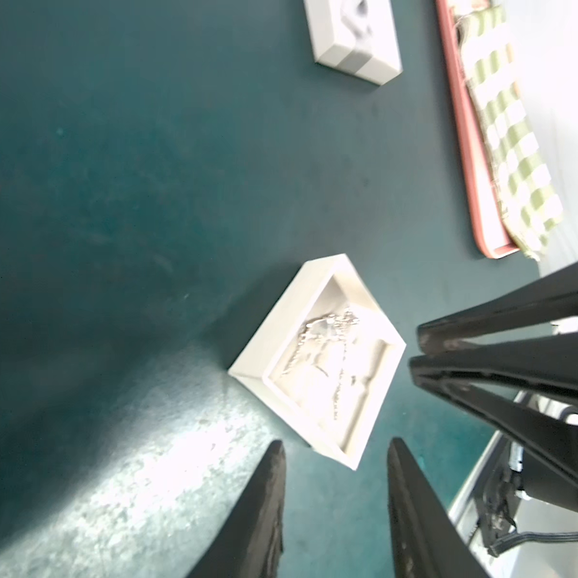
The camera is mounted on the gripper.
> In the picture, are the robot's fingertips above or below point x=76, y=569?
above
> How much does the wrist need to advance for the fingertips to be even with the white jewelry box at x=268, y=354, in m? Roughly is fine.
0.05 m
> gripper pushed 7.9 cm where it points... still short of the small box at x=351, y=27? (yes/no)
yes
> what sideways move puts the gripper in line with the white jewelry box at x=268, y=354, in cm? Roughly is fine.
3 cm left
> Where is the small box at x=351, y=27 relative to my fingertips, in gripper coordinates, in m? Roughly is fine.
0.01 m right, 0.13 m up and 0.19 m forward
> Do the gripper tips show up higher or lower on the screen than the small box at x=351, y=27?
lower
